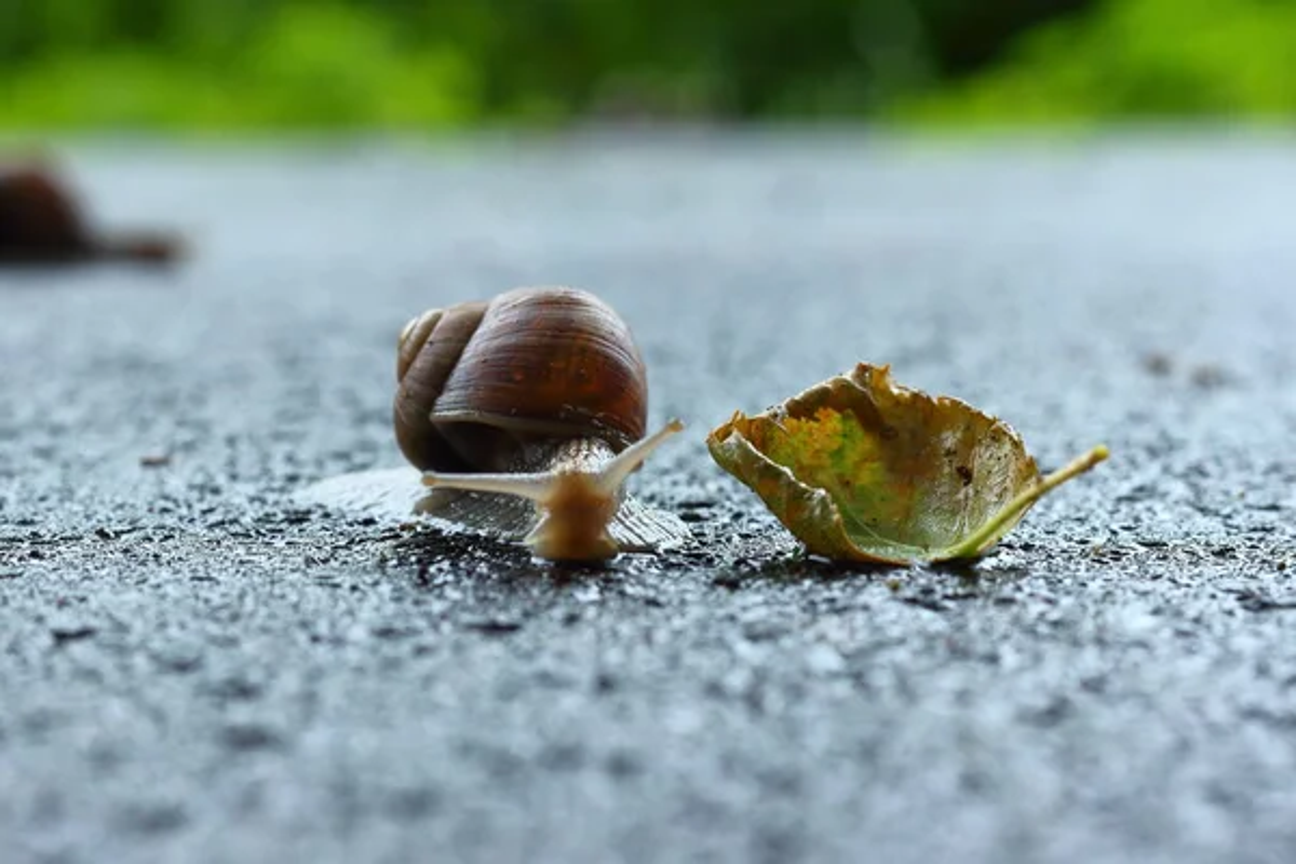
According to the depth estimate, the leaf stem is 36.2 centimeters from the camera.
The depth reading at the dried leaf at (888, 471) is 38.4 centimeters.
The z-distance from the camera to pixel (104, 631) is 34.1 centimeters.
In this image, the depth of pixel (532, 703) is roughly 31.5 centimeters.
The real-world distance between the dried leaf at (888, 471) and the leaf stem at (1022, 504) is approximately 2.7 centimeters.
